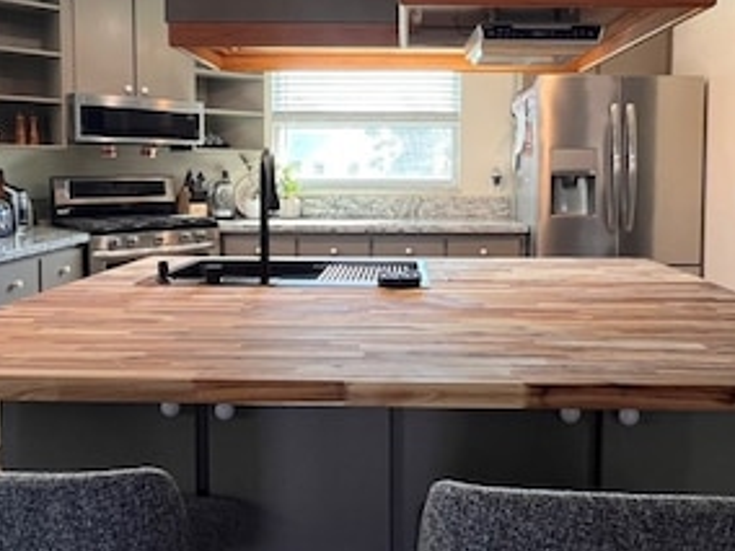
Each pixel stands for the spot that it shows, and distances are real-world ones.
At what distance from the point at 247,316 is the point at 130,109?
290 cm

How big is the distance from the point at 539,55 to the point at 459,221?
7.88ft

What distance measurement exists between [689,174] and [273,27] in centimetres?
260

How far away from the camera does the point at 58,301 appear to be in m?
1.86

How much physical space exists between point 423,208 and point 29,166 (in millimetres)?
2328

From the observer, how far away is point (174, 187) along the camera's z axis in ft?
15.7

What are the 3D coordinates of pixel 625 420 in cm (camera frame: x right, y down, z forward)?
(45, 25, 136)

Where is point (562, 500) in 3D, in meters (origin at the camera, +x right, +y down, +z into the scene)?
(0.24, 0.27, 0.97)

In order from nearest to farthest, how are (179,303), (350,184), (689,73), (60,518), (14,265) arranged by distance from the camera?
1. (60,518)
2. (179,303)
3. (14,265)
4. (689,73)
5. (350,184)

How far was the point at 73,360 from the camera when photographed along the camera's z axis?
4.26ft

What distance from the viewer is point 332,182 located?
484 centimetres

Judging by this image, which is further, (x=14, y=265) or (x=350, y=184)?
(x=350, y=184)

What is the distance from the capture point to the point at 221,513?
1.37 m

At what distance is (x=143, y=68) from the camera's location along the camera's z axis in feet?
14.0

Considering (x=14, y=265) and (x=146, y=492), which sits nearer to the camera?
(x=146, y=492)

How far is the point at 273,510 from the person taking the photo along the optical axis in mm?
1536

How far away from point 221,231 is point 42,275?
42.8 inches

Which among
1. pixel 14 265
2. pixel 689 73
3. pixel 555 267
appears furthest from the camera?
pixel 689 73

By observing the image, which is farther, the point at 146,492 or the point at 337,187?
the point at 337,187

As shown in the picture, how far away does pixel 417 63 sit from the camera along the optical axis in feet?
8.74

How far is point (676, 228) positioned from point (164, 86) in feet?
9.74

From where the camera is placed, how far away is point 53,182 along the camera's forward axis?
4.17m

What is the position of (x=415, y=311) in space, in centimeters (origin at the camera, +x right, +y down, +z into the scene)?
(11, 8, 174)
